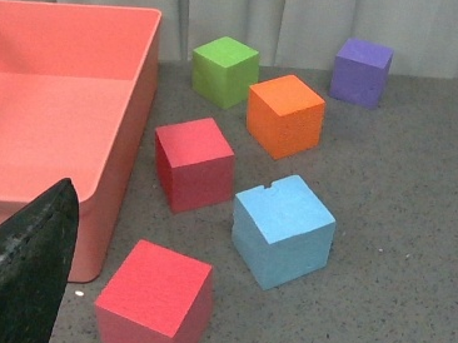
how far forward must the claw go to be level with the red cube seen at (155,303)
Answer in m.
Around 0.14m.
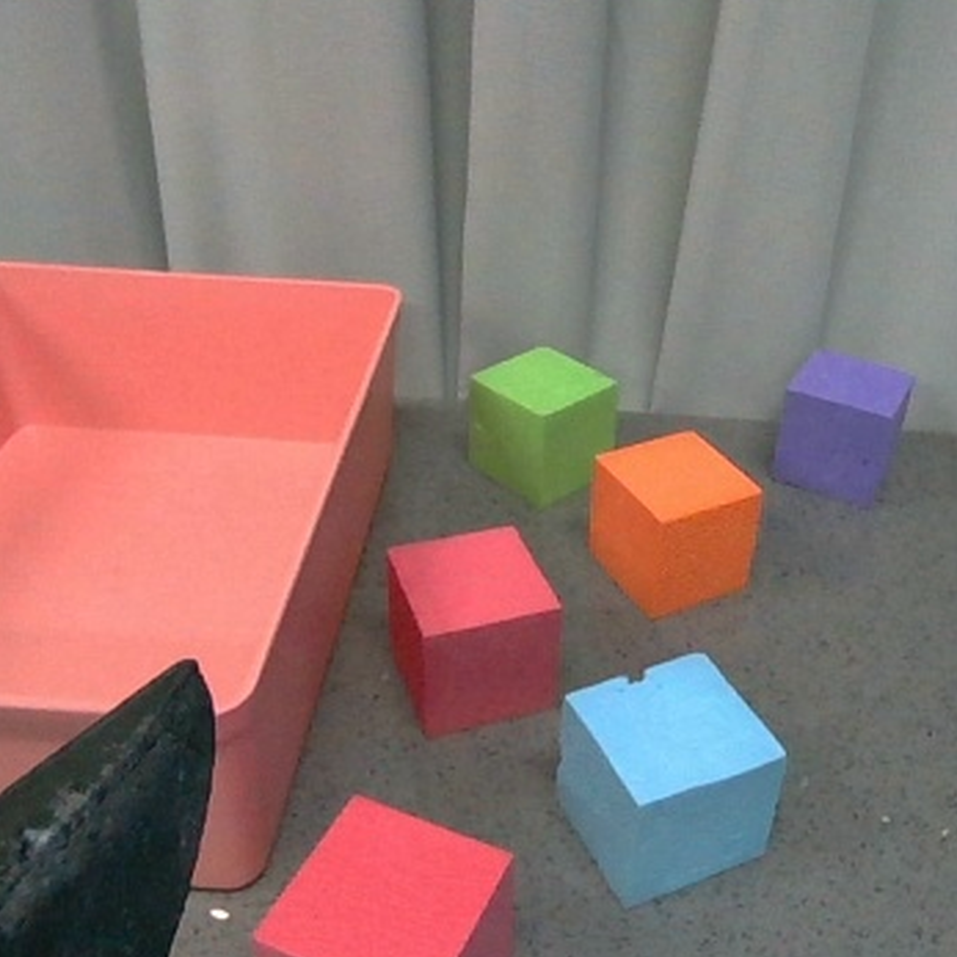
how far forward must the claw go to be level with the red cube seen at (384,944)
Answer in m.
Around 0.14m.
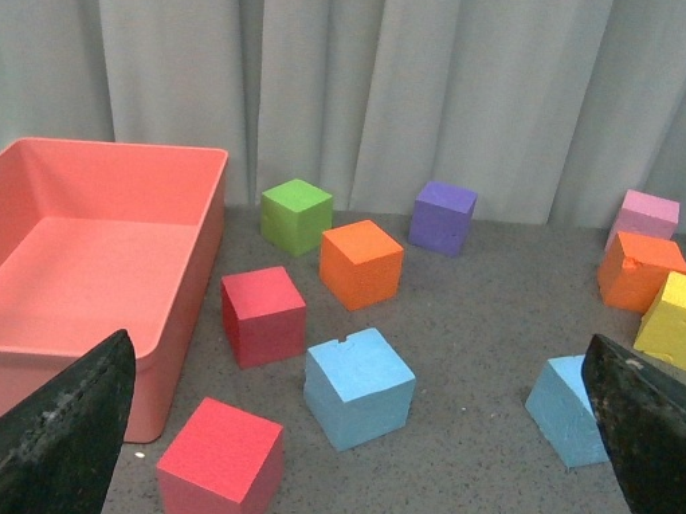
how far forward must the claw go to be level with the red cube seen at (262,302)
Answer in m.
Around 0.29m.
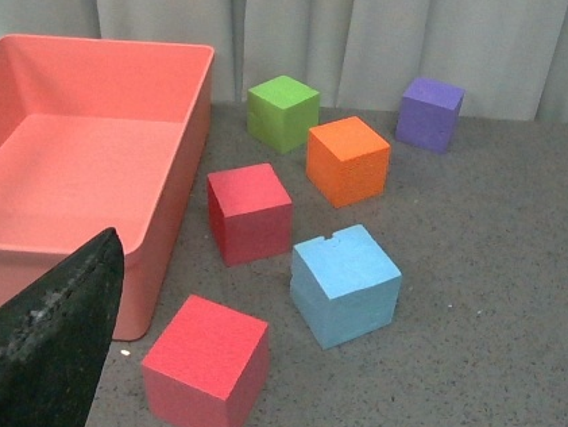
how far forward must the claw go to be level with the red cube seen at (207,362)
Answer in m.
Around 0.14m.
